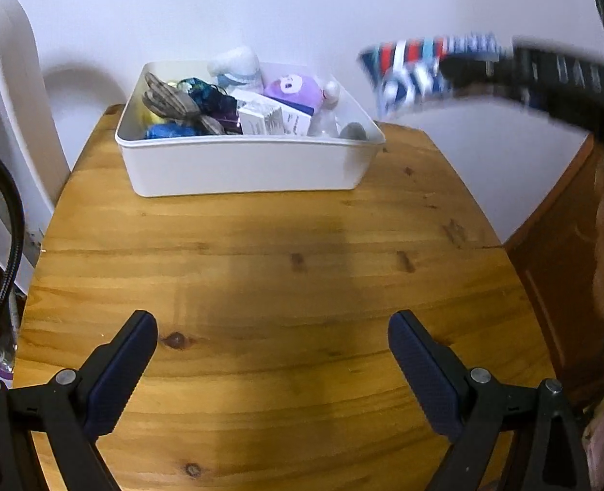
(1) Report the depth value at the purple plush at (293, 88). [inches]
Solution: 14.6in.
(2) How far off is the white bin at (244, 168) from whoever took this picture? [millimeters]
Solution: 297mm.
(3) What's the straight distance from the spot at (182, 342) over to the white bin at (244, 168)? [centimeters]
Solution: 18.2cm.
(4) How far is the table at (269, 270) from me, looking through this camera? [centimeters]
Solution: 28.3cm.
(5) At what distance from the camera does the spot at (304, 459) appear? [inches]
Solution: 7.3in.
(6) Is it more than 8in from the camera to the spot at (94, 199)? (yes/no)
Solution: Yes.
